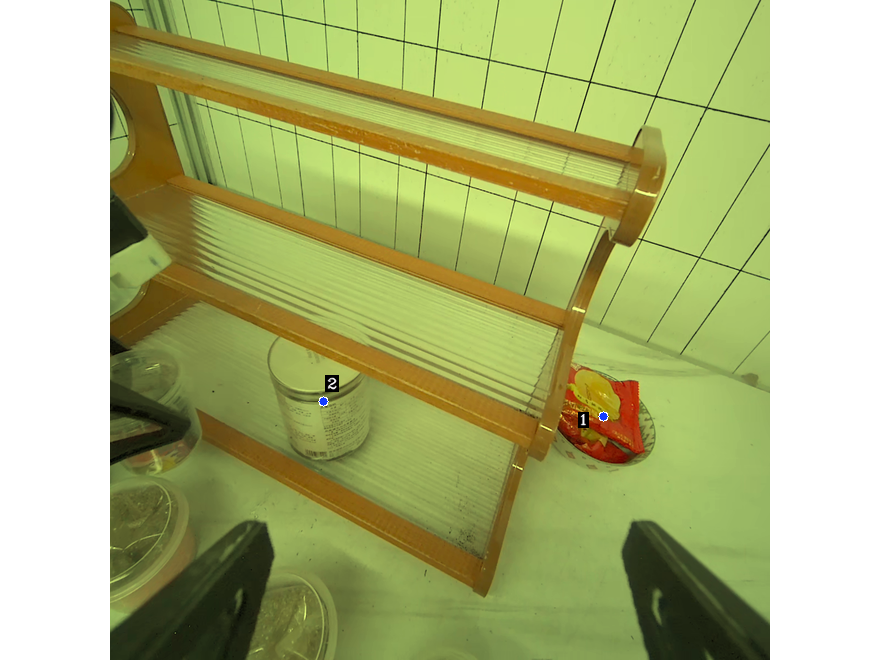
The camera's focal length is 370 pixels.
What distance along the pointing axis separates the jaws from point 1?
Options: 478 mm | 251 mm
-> 251 mm
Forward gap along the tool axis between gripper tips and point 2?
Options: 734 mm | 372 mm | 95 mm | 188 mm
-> 188 mm
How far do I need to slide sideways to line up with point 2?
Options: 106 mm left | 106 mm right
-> 106 mm left
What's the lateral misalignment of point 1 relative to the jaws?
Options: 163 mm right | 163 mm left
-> 163 mm right
